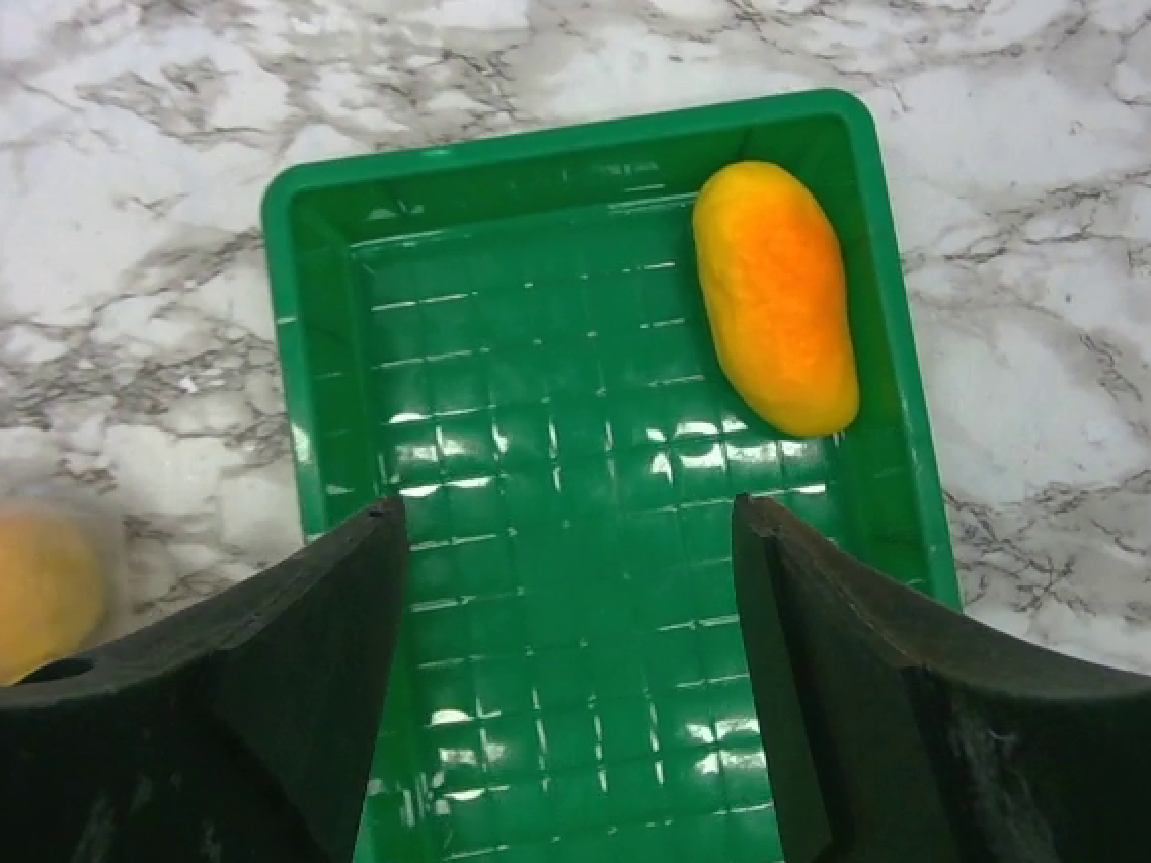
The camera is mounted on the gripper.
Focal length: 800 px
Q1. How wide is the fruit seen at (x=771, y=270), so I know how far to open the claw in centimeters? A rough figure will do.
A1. 6 cm

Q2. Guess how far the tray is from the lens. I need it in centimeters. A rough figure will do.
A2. 37 cm

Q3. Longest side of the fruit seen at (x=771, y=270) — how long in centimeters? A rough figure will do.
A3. 11 cm

